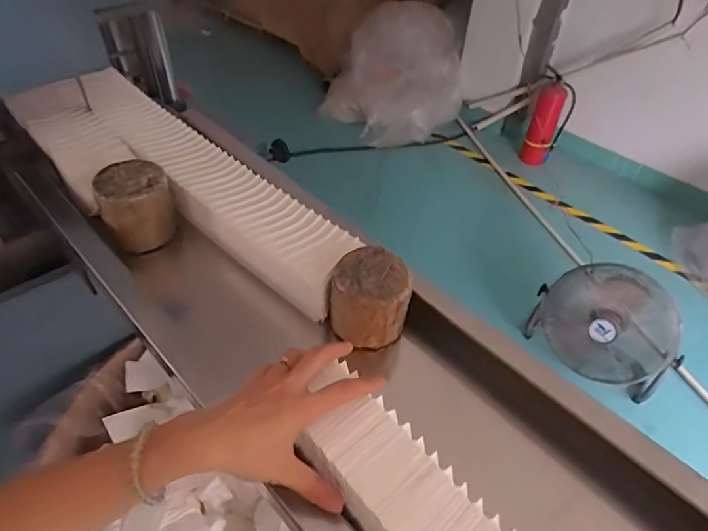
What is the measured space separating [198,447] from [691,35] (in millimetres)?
2565

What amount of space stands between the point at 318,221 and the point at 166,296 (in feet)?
1.013

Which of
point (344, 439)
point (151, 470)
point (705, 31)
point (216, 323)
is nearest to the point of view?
point (151, 470)

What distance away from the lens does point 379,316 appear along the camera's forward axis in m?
0.575

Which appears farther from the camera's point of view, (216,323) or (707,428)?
(707,428)

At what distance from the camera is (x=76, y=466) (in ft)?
1.160

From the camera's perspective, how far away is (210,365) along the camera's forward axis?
889 millimetres

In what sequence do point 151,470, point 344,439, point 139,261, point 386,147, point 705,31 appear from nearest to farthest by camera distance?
point 151,470 → point 344,439 → point 139,261 → point 705,31 → point 386,147

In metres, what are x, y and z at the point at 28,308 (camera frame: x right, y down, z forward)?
(-0.559, 0.074, 0.861)

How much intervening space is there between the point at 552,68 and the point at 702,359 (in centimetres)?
156.3

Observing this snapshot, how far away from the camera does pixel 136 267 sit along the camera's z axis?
2.512ft

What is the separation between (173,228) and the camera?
0.747 m

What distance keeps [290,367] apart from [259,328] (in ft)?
1.424

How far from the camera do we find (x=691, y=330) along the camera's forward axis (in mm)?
2171

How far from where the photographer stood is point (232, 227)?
2.219 feet

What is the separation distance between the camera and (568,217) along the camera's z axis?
2.239 m

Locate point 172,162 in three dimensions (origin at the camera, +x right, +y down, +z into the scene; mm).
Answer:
(-281, -159, 779)

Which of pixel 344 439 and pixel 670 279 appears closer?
pixel 344 439

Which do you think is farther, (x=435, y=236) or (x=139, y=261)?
(x=435, y=236)

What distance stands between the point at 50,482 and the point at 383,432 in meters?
0.254

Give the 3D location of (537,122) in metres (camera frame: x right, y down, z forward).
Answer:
(0.965, -0.754, 2.641)

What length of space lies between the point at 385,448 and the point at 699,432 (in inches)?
63.02

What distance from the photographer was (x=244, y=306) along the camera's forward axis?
0.845m
